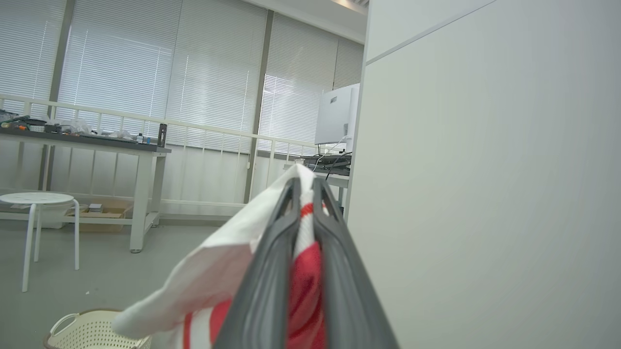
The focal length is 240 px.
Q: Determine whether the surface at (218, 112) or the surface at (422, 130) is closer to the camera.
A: The surface at (422, 130).
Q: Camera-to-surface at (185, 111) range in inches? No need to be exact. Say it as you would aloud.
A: Ninety-seven inches.
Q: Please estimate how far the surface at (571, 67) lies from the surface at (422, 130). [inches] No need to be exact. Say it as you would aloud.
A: Fourteen inches.
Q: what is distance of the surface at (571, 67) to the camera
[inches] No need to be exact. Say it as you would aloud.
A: Eighteen inches.
